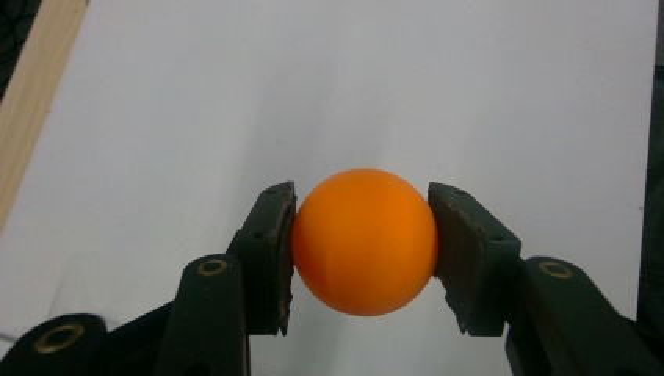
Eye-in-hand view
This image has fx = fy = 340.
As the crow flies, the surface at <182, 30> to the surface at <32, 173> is 198 mm.
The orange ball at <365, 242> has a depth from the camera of 79 mm.
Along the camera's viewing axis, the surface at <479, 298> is 72 mm out.
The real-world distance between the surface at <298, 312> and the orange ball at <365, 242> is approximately 185 mm.
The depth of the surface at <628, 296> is 206 mm.
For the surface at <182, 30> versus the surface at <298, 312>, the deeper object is the surface at <182, 30>.
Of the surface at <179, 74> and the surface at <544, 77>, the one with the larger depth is the surface at <179, 74>.
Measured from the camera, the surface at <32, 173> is 321 mm away.
